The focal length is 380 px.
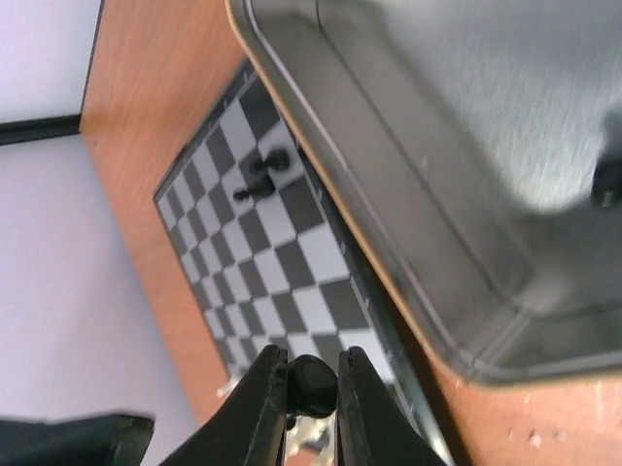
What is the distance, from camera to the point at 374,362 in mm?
219

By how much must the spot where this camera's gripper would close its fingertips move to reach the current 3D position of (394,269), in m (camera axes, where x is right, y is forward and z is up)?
(0.029, 0.042, 0.019)

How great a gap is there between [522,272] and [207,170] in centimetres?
23.2

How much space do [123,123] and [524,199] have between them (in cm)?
47.0

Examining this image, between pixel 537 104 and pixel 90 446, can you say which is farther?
pixel 90 446

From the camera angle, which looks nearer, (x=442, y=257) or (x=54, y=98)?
(x=442, y=257)

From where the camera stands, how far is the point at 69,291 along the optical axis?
0.66 meters

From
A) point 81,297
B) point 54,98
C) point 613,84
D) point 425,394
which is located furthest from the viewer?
point 81,297

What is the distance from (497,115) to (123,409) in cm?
76.3

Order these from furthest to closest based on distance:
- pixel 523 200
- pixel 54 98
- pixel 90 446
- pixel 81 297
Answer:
pixel 81 297 → pixel 54 98 → pixel 90 446 → pixel 523 200

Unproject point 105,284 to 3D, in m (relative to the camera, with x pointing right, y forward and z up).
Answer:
(-0.377, 0.694, -0.099)

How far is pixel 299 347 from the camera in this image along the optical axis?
0.28 meters

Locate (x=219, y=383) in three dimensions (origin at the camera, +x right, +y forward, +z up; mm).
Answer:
(-123, 511, -206)

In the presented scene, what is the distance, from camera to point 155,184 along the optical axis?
453 millimetres

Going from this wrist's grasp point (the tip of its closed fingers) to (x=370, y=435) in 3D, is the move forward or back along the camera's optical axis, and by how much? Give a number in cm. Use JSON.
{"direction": "back", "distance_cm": 4.2}

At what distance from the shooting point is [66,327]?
0.65 meters

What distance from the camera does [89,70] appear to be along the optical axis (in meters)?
0.56

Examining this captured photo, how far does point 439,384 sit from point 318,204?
0.12m

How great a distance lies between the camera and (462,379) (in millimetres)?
124

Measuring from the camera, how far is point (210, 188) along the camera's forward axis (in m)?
0.31

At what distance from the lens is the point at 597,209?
0.417 ft

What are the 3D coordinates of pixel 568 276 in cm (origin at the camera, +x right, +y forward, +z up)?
(9.6, 14.0, -1.7)

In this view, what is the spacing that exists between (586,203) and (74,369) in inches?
29.94

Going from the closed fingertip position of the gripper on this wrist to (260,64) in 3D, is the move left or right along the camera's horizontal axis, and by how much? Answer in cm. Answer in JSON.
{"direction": "left", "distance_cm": 2.1}

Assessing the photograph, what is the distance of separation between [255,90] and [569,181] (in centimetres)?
16.6

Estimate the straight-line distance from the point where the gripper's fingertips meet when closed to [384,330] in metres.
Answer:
0.12

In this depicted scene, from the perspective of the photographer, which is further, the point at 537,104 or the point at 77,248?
the point at 77,248
